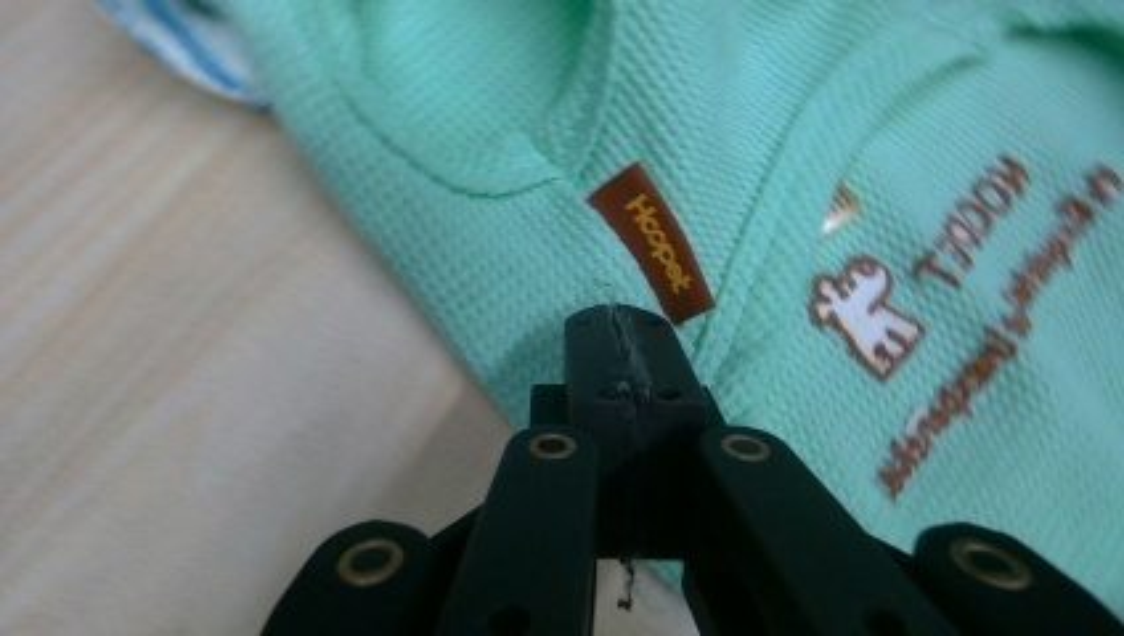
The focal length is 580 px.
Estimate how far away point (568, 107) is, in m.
0.108
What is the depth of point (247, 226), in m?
0.116
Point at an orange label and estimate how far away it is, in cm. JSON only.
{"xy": [629, 205], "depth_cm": 10.2}
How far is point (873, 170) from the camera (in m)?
0.116
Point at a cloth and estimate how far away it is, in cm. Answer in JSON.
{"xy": [907, 340], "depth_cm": 10.5}
